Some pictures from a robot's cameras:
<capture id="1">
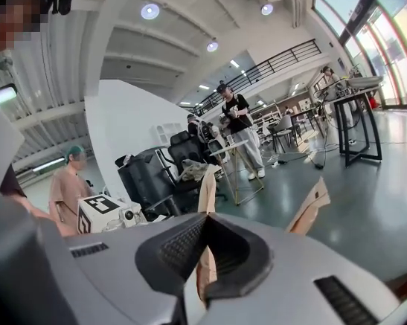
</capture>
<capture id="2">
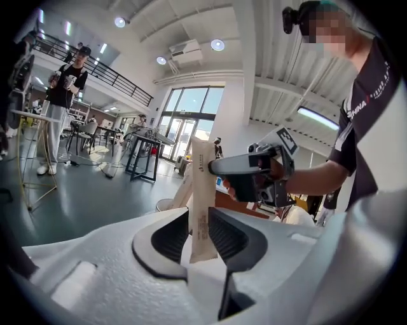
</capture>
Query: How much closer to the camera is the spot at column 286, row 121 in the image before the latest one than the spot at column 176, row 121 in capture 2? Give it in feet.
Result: 9.2 feet.
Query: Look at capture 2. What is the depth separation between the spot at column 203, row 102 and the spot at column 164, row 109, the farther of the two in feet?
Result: 2.8 feet.
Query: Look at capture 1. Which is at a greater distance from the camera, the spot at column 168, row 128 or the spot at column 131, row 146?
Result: The spot at column 168, row 128.
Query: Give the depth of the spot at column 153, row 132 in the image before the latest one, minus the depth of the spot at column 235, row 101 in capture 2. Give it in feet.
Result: -1.5 feet.
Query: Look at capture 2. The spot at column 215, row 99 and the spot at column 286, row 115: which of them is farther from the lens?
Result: The spot at column 215, row 99.
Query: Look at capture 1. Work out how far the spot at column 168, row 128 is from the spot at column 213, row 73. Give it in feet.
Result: 16.5 feet.
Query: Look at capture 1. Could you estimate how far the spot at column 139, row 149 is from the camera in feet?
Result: 8.5 feet.
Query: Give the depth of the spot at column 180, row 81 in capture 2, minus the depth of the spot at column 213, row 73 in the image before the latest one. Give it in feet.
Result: -2.9 feet.
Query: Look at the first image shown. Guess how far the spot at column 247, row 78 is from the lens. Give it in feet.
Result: 15.6 feet.
